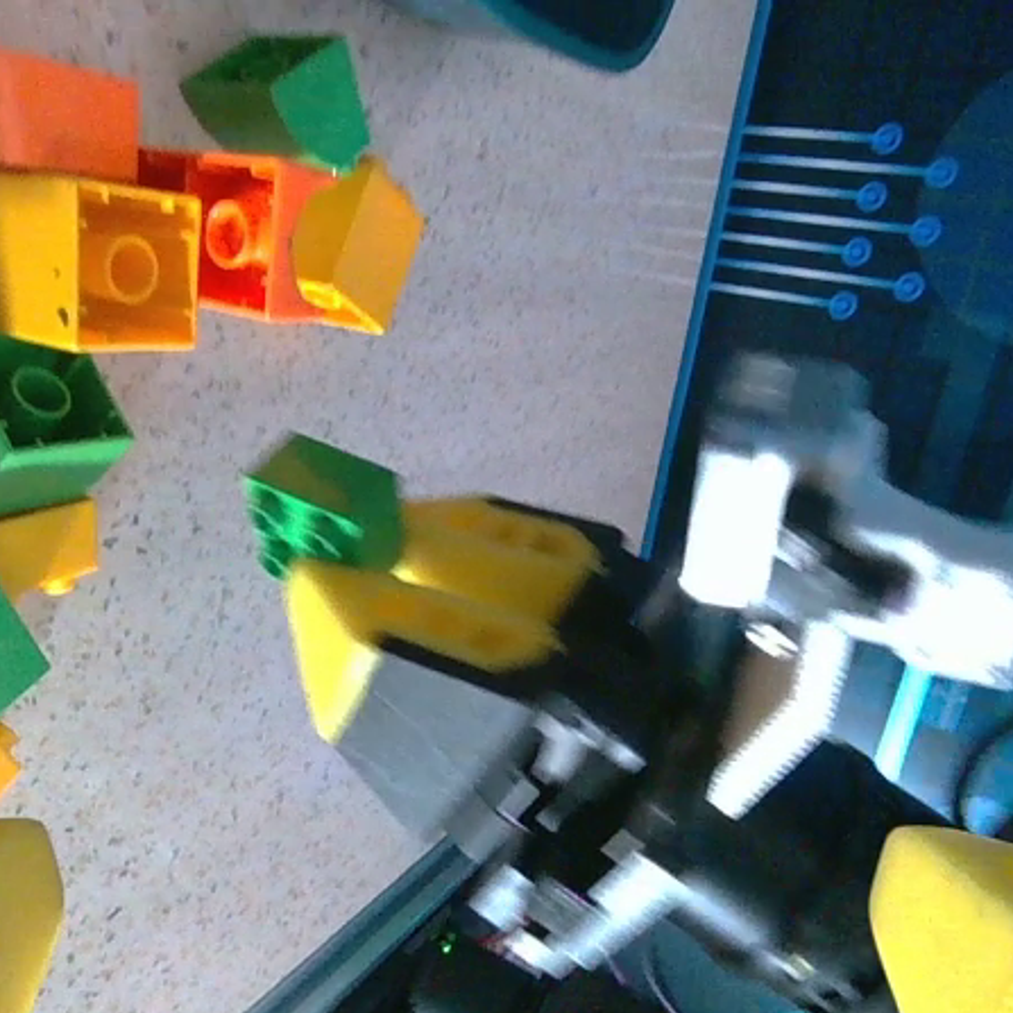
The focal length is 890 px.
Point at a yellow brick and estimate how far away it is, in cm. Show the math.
Position in the image: (39, 549)
Edges: (18, 515), (23, 592)
Apparent size = √((23 − 18)² + (592 − 515)²) = 77 px
Physical size ≈ 1.9 cm
Distance = focal length × physical size ÷ apparent size = 890 × 1.9 ÷ 77 = 22.0 cm
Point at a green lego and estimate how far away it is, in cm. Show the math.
Position in the image: (282, 96)
Edges: (189, 104), (361, 104)
Apparent size = 361 − 189 = 172 px
Physical size ≈ 4.4 cm
Distance = focal length × physical size ÷ apparent size = 890 × 4.4 ÷ 172 = 22.8 cm
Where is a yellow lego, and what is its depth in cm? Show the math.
Position in the image: (71, 261)
Edges: (68, 350), (82, 180)
Apparent size = √((82 − 68)² + (350 − 180)²) = 171 px
Physical size ≈ 3.1 cm
Distance = focal length × physical size ÷ apparent size = 890 × 3.1 ÷ 171 = 16.1 cm
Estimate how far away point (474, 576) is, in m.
0.215
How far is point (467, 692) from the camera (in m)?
0.178
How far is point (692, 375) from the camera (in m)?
0.685
